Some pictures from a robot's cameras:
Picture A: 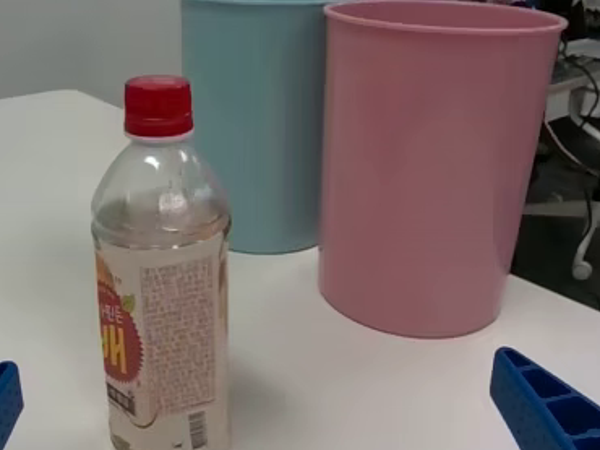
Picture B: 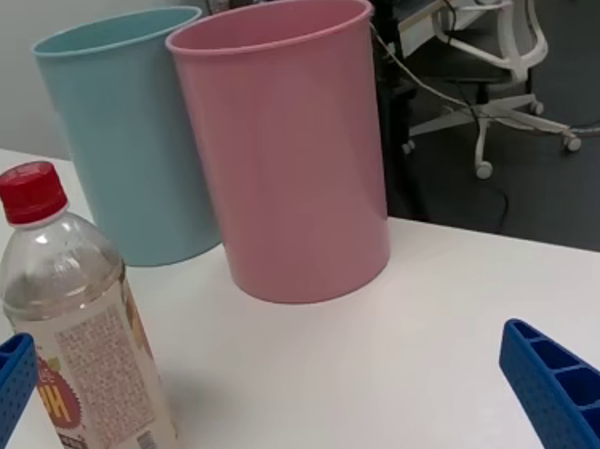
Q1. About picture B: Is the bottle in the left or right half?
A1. left

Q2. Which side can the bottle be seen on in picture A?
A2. left

